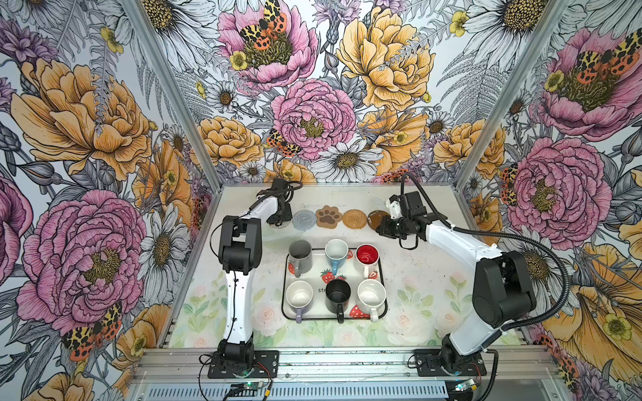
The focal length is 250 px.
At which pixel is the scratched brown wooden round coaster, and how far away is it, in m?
(375, 217), 1.120 m
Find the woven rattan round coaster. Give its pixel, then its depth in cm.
(355, 219), 111.2 cm
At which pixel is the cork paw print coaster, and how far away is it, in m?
(326, 217), 1.119 m
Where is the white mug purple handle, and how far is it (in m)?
(299, 294), 0.869 m
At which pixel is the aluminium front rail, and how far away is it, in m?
(539, 364), 0.767 m
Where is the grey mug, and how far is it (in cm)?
(298, 252), 90.4 cm
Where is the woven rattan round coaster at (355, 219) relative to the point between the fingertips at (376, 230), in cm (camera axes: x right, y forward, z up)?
-5.7, 18.1, 3.0
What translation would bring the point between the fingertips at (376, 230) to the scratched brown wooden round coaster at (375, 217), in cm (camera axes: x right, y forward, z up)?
3.0, 18.9, 3.8
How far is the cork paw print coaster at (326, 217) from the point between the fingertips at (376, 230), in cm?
26.6
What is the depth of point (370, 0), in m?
0.750
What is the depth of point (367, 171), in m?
1.238
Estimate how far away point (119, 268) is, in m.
0.686
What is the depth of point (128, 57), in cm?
75.4
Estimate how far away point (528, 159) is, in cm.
85.9
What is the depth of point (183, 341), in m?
0.794
